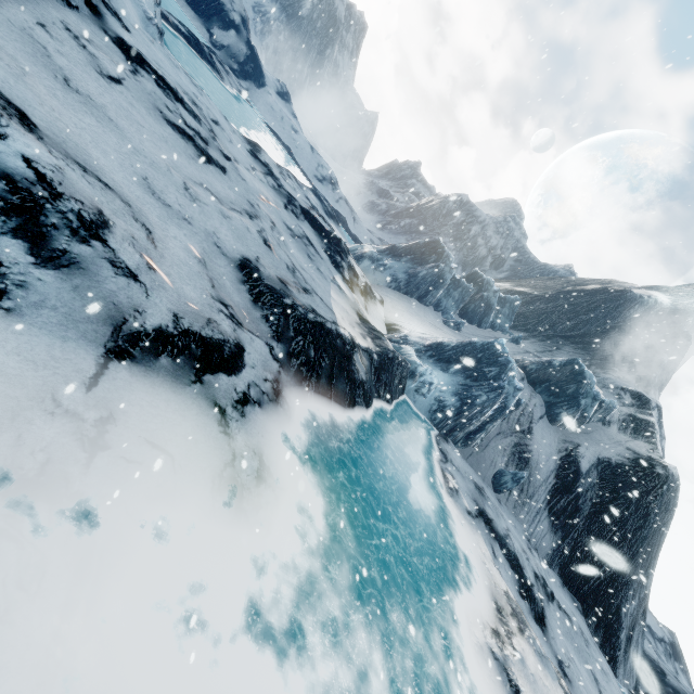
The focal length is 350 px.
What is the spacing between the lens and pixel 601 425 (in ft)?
92.9

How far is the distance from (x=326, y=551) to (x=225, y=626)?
2519mm

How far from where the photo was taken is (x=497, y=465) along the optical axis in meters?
21.5

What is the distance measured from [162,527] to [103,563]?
0.70m

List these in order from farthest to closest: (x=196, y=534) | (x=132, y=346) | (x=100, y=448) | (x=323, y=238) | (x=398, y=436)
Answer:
(x=323, y=238)
(x=398, y=436)
(x=132, y=346)
(x=196, y=534)
(x=100, y=448)

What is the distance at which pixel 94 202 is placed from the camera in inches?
223

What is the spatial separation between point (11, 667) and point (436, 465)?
1436 cm

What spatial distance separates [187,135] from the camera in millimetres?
11680

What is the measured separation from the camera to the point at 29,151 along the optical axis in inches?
200

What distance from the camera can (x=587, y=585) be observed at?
2162cm

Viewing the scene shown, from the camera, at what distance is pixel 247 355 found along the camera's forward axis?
7109 mm

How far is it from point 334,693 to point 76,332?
19.6 ft

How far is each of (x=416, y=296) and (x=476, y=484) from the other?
1824cm

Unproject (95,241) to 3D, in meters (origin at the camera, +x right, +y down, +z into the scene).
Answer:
(-3.77, -1.59, 5.21)

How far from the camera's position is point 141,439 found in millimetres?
4434

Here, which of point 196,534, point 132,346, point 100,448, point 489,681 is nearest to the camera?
point 100,448

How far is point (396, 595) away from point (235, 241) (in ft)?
32.0

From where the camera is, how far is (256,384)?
6949 mm

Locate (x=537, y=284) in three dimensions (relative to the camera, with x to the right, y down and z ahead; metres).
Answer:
(24.06, -7.88, 43.88)

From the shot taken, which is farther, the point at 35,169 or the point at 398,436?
the point at 398,436

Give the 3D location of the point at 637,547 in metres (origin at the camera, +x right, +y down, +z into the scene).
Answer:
(19.11, 13.18, 22.86)

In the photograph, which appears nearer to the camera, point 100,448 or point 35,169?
point 100,448
